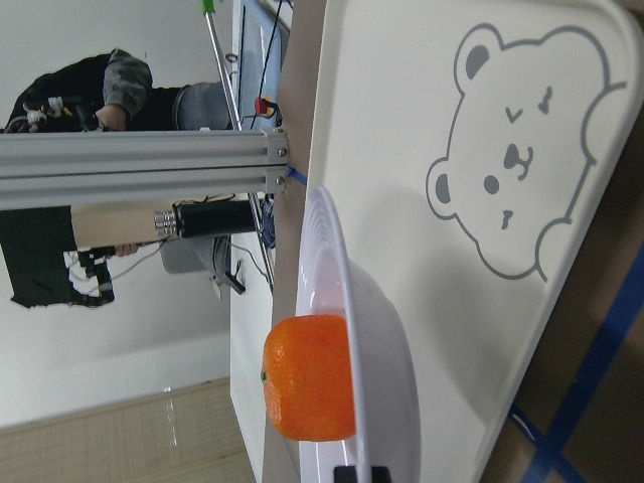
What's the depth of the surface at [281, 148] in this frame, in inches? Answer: 19.6 in.
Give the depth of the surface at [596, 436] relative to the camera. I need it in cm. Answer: 19.5 cm.
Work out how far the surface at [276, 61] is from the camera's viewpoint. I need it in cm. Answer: 73.8 cm.
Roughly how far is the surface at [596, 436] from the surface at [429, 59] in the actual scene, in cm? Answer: 20.7 cm.
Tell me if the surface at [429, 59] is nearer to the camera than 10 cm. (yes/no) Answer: No.
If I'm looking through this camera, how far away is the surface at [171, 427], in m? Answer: 2.154 m.
